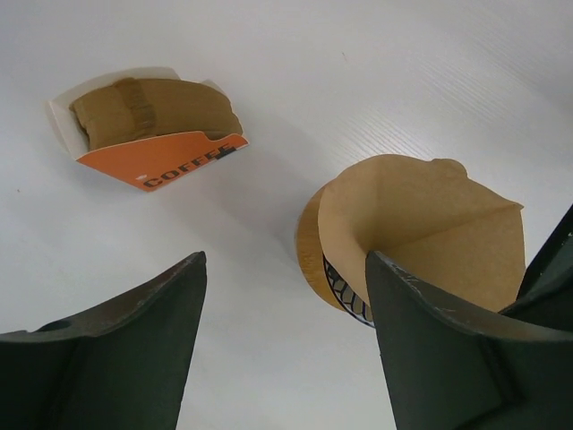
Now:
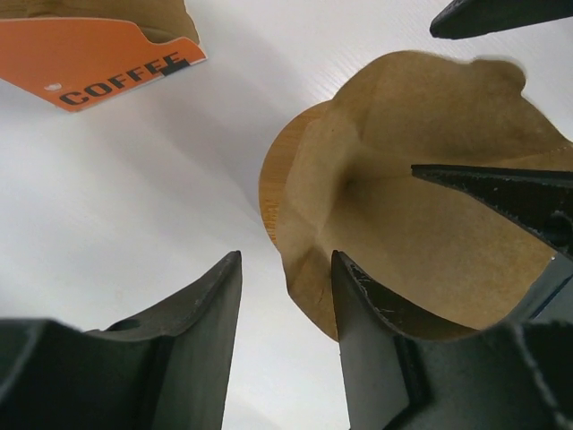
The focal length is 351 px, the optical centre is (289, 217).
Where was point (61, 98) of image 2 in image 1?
[144, 183]
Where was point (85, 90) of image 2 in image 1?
[161, 176]
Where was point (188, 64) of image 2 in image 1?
[235, 149]
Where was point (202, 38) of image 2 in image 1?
[245, 129]
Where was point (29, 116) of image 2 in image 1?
[118, 197]
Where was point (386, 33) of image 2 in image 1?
[388, 111]
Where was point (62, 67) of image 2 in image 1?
[150, 164]
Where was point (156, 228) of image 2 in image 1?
[212, 279]
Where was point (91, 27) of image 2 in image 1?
[173, 138]
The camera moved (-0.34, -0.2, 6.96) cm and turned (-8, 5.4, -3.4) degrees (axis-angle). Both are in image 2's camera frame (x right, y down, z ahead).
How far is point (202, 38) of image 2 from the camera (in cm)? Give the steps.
In image 1: (245, 129)
Lens distortion: small
With the camera's turn undone = (245, 129) rotated by (8, -5.4, 3.4) degrees = (215, 69)
Shift in y = 69 - 38 = 31 px
Pixels from centre = 69 - 217 = -148 px
Depth = (focal length * move down - pixels from centre * move ahead) / shift = (351 * (-0.2) - (-148) * 6.96) / 31 = (-70.2 - (-1030.08)) / 31 = 959.88 / 31 = 31.0 cm
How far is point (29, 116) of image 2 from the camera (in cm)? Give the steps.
In image 1: (118, 197)
Lens distortion: small
With the camera's turn undone = (118, 197) rotated by (8, -5.4, 3.4) degrees = (74, 133)
Shift in x = 74 - 29 = 45 px
Pixels from centre = 74 - 289 = -215 px
Depth = (focal length * move right - pixels from centre * move ahead) / shift = (351 * (-0.34) - (-215) * 6.96) / 45 = (-119.34 - (-1496.4)) / 45 = 1377.06 / 45 = 30.6 cm
